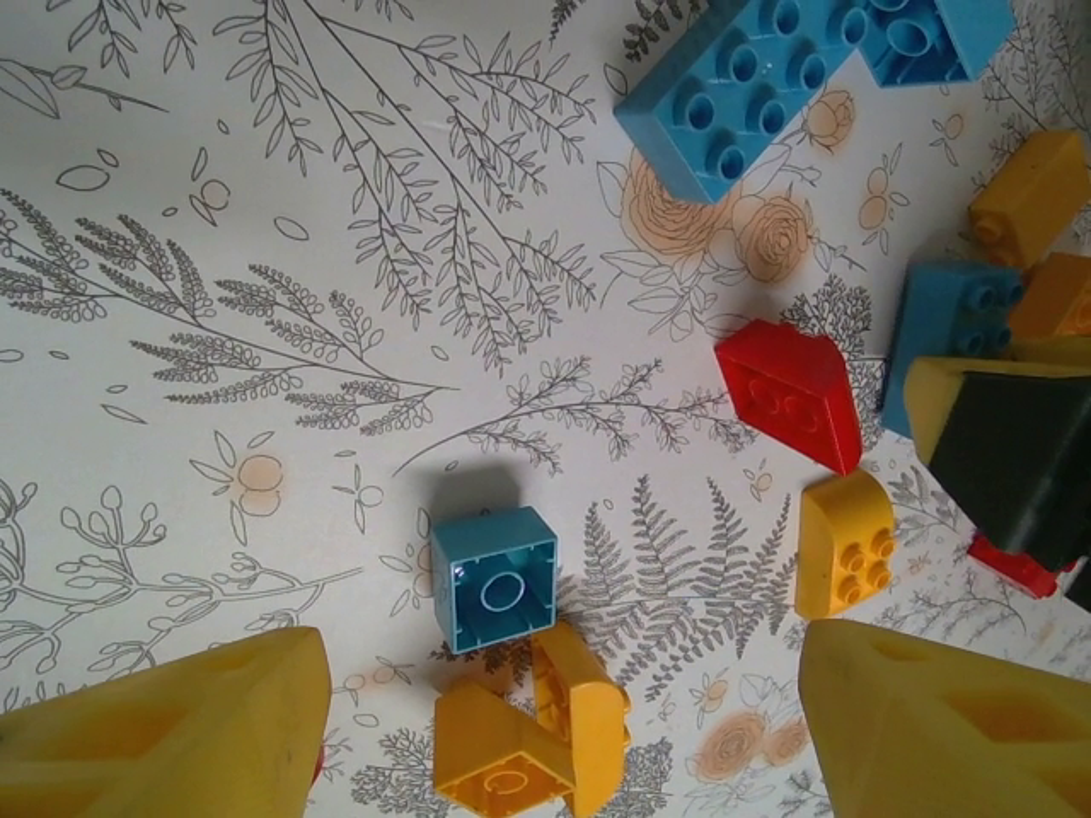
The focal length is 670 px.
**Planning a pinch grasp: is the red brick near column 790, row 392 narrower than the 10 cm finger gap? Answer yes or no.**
Yes.

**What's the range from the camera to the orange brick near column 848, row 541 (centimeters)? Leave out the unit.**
26

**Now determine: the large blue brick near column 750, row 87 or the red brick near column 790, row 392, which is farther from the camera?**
red brick

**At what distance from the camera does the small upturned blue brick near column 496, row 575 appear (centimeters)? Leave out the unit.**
18

